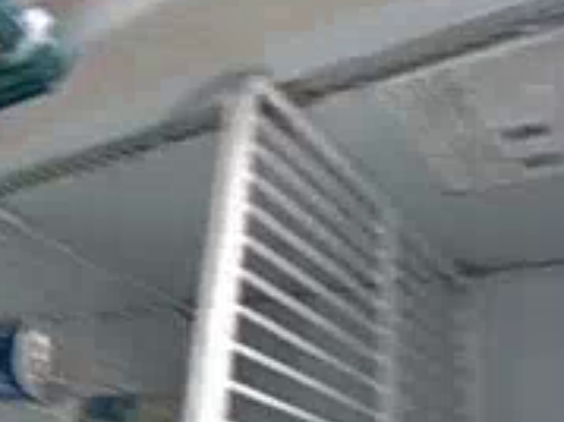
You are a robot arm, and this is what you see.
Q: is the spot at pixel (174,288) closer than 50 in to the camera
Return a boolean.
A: true
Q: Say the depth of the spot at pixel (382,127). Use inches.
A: 16.0 in
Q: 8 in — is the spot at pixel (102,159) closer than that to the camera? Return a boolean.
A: false
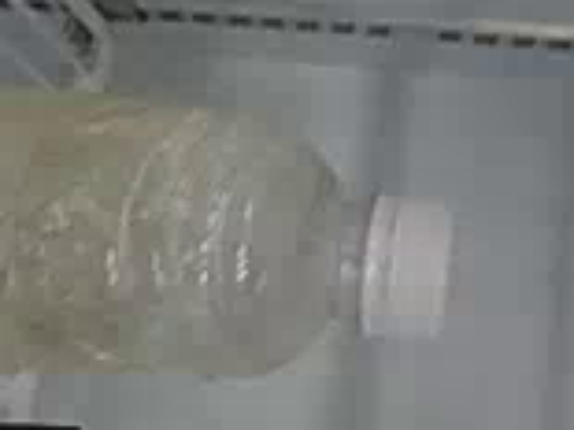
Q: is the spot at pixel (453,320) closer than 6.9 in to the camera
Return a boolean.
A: false
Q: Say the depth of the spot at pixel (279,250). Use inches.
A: 6.3 in
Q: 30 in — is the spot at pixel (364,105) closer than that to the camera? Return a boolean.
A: true
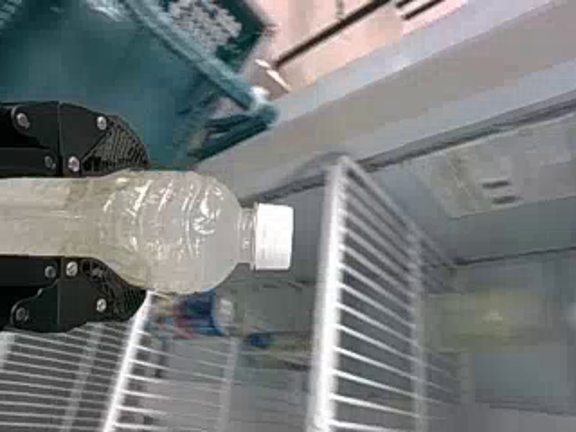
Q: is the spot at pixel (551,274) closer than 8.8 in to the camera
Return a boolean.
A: false
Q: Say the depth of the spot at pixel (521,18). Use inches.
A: 9.7 in
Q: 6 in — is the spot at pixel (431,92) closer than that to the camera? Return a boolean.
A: false
